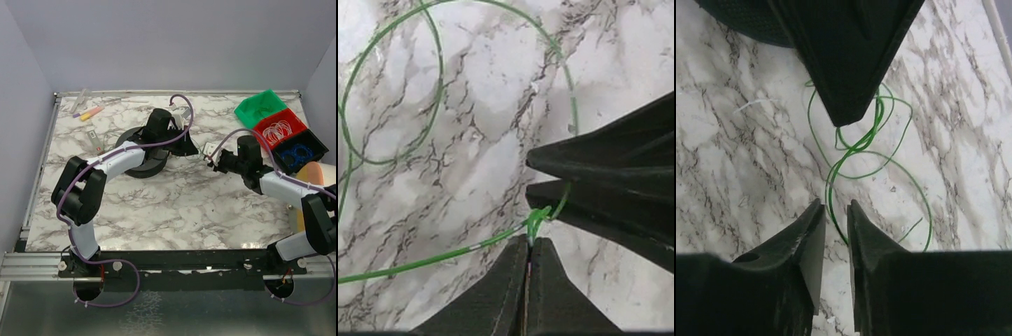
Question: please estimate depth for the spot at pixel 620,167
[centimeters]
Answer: The camera is 17.4 cm from the spot at pixel 620,167.

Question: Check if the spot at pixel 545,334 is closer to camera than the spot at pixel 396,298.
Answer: Yes.

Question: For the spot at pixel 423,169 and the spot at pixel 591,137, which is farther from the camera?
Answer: the spot at pixel 423,169

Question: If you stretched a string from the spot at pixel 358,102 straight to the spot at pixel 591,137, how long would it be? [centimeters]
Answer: Roughly 12.8 cm in a straight line.

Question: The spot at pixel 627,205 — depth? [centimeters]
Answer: 18.4 cm or so.

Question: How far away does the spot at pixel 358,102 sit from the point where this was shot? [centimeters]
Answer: About 26.1 cm from the camera.

